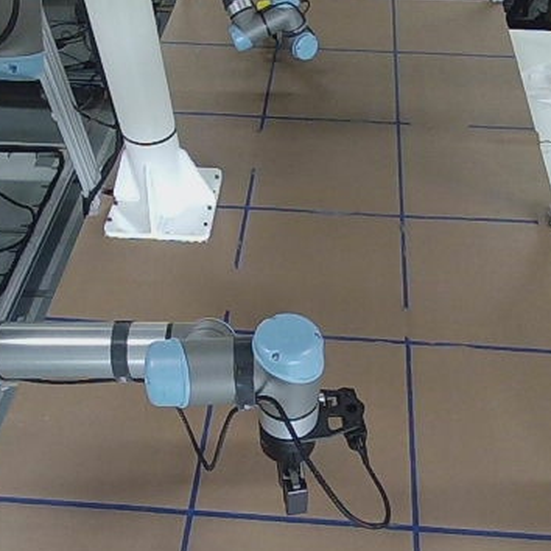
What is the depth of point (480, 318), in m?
1.28
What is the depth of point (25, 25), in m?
0.65
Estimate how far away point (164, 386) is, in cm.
61.0
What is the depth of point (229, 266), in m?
1.36
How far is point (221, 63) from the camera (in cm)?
188.1
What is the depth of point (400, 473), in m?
1.06
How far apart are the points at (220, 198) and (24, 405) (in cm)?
70.5
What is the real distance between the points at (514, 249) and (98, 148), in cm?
103.5
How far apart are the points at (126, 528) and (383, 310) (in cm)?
69.7
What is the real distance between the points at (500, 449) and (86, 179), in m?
1.14
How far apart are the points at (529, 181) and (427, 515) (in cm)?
100.0
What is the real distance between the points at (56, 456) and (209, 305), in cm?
44.9
